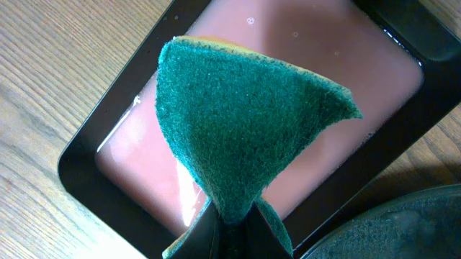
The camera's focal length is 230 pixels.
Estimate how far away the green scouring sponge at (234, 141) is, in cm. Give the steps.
Real size: about 5.0 cm
Edge pixels: (210, 197), (272, 59)
Size in the image = sqrt((272 - 210)^2 + (197 - 59)^2) = 151 px
Distance = focal length * real size / size in the image = 230 * 5.0 / 151 = 7.6 cm
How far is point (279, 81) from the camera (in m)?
0.073
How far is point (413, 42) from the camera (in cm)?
17.2
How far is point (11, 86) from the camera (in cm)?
22.5
